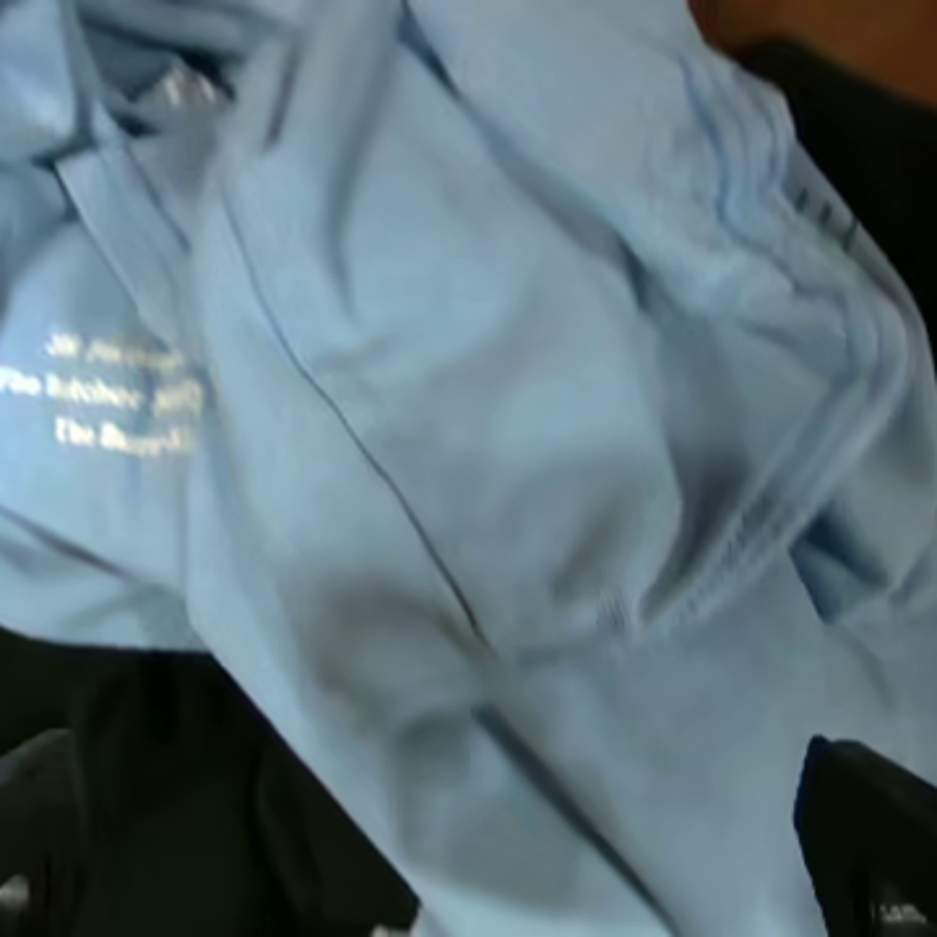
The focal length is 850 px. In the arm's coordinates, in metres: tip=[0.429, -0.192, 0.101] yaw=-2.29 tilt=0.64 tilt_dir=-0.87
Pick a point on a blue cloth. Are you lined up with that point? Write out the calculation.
Blue cloth: pixel (370, 368)
Spot straight below the gripper: (434, 734)
Offset right in the image: about -0.012 m
Offset up in the image: about 0.058 m
Image right, in the arm's axes = (cos(yaw), sin(yaw)) = (cos(-2.29), sin(-2.29)) = (-0.659, -0.752)
Image up, in the arm's axes = (-sin(yaw), cos(yaw)) = (0.752, -0.659)
Move = offset right * image right + offset up * image up = -0.012 * (-0.659, -0.752) + 0.058 * (0.752, -0.659) = (0.052, -0.029) m
Target = tip + move = (0.429, -0.192) + (0.052, -0.029) = (0.481, -0.221) m
Distance to move = sqrt(0.052^2 + (-0.029)^2) = 0.060 m
Lined up (within 0.02 m)? 0.060 >= 0.02, so no
